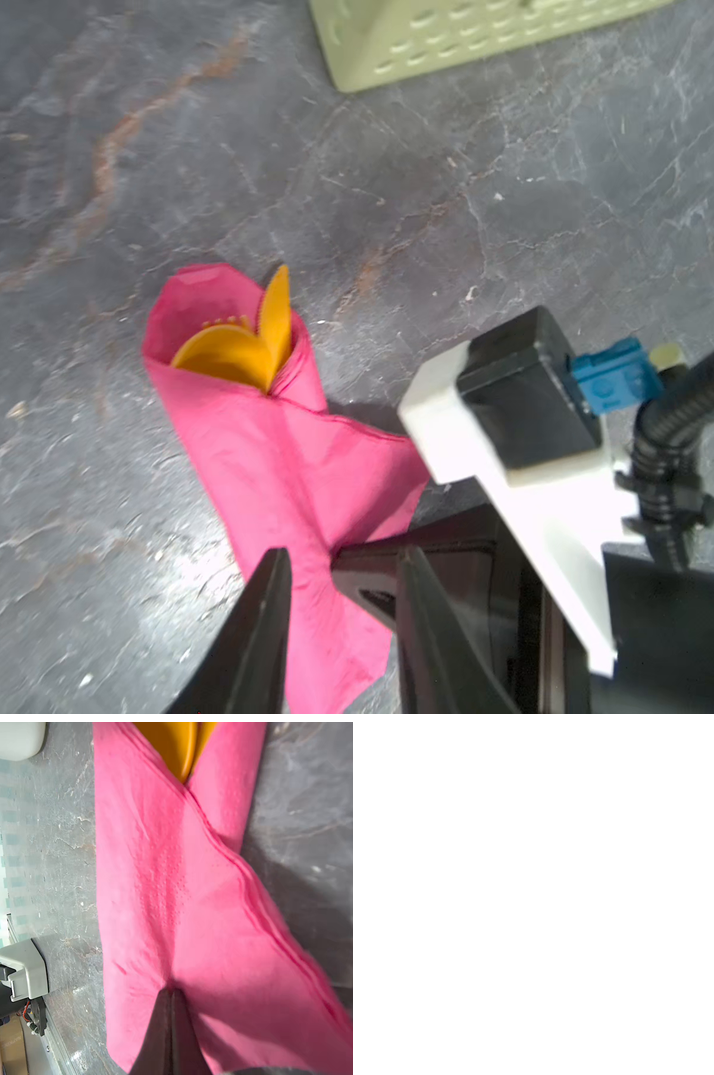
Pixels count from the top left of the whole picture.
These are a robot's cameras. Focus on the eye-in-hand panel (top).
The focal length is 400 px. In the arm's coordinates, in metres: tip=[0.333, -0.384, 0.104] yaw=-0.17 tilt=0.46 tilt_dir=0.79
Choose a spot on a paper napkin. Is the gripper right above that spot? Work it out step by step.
Paper napkin: pixel (276, 471)
Going straight down, the gripper lands at: (287, 457)
Error right in the image ≈ -0.004 m
Error up in the image ≈ -0.004 m
Image right, in the arm's axes = (cos(yaw), sin(yaw)) = (cos(-0.17), sin(-0.17)) = (0.986, -0.169)
Image up, in the arm's axes = (-sin(yaw), cos(yaw)) = (0.169, 0.986)
Move = error right * image right + error up * image up = -0.004 * (0.986, -0.169) + (-0.004) * (0.169, 0.986) = (-0.005, -0.003) m
Target = tip + move = (0.333, -0.384) + (-0.005, -0.003) = (0.328, -0.387) m
Length of the move = sqrt((-0.005)^2 + (-0.003)^2) = 0.006 m
Lined up (within 0.02 m)? 0.006 < 0.02, so yes
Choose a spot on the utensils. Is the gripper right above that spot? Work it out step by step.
Utensils: pixel (239, 358)
Going straight down, the gripper lands at: (287, 457)
Error right in the image ≈ -0.018 m
Error up in the image ≈ 0.039 m
Image right, in the arm's axes = (cos(yaw), sin(yaw)) = (cos(-0.17), sin(-0.17)) = (0.986, -0.169)
Image up, in the arm's axes = (-sin(yaw), cos(yaw)) = (0.169, 0.986)
Move = error right * image right + error up * image up = -0.018 * (0.986, -0.169) + 0.039 * (0.169, 0.986) = (-0.011, 0.041) m
Target = tip + move = (0.333, -0.384) + (-0.011, 0.041) = (0.322, -0.343) m
Length of the move = sqrt((-0.011)^2 + 0.041^2) = 0.042 m
Lined up (within 0.02 m)? 0.042 >= 0.02, so no
